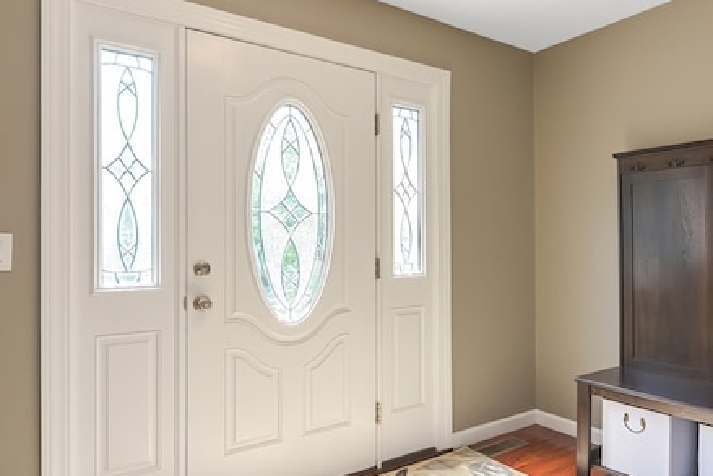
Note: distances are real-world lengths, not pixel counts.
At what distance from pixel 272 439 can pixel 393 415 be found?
0.70m

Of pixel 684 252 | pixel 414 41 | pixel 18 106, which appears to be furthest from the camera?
pixel 414 41

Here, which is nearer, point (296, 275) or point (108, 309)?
point (108, 309)

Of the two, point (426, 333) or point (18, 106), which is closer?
point (18, 106)

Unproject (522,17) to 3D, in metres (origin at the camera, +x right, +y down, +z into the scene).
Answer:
(0.96, -1.27, 2.97)

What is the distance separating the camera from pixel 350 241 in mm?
2737

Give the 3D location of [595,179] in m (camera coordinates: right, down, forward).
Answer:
(1.46, -0.36, 3.12)

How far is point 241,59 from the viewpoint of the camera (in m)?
2.46

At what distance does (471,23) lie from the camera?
309 cm

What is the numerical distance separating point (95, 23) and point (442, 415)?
100 inches

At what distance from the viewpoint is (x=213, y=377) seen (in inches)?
94.6

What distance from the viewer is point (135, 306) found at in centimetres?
224

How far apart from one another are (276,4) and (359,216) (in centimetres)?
109

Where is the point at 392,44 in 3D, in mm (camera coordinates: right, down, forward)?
(203, -1057, 2907)

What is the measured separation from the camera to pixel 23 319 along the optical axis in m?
2.07

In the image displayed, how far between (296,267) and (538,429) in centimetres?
198

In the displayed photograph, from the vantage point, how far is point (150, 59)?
2.28 metres

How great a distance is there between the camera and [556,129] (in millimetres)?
3368

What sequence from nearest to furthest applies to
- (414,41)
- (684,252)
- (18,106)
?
1. (18,106)
2. (684,252)
3. (414,41)

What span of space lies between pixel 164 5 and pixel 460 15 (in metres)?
1.58

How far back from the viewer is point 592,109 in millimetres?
3139

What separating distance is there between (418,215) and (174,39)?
149 centimetres

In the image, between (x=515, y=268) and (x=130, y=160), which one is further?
(x=515, y=268)
